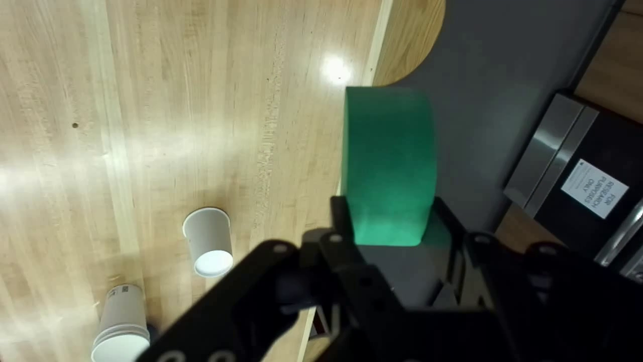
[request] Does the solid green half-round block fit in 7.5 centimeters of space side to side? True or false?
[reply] true
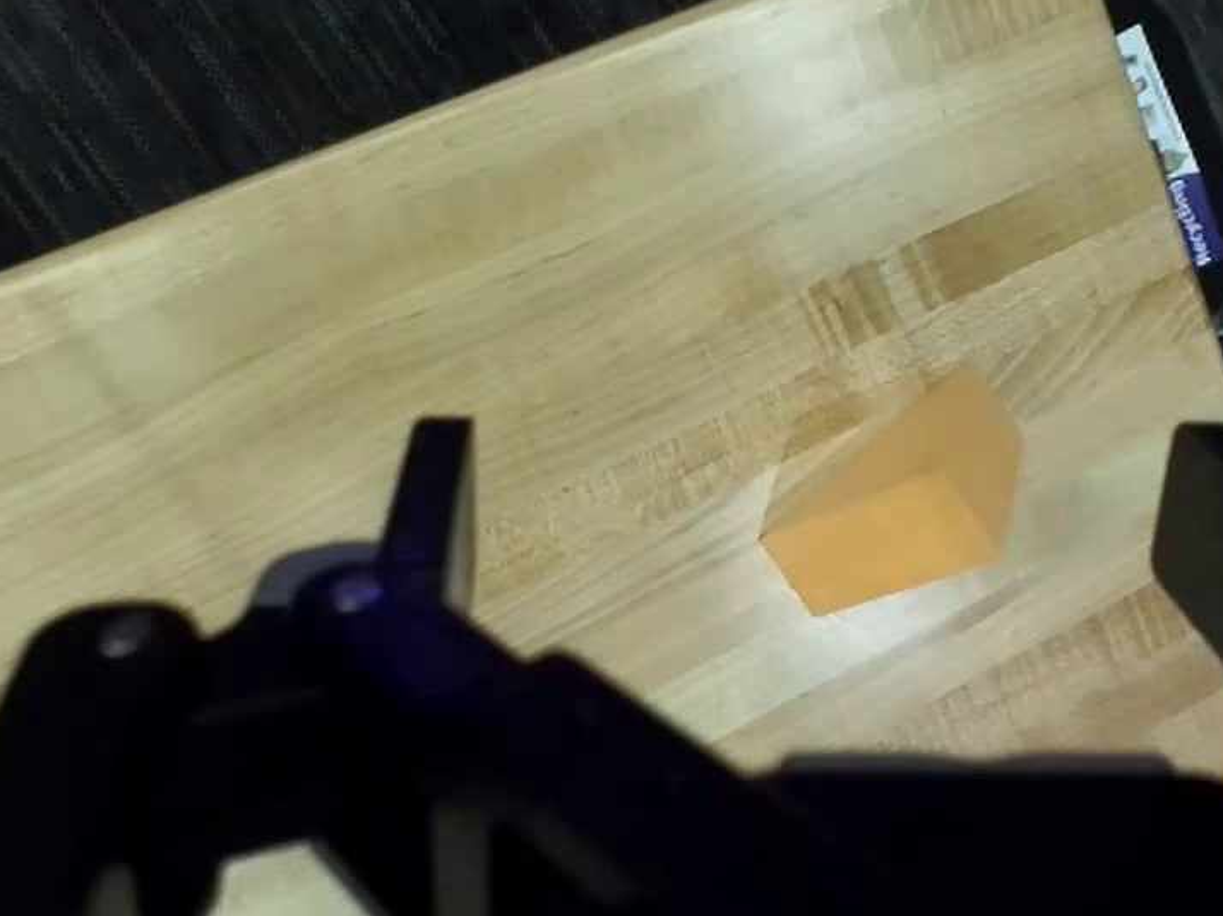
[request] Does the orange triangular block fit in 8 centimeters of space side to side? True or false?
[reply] true
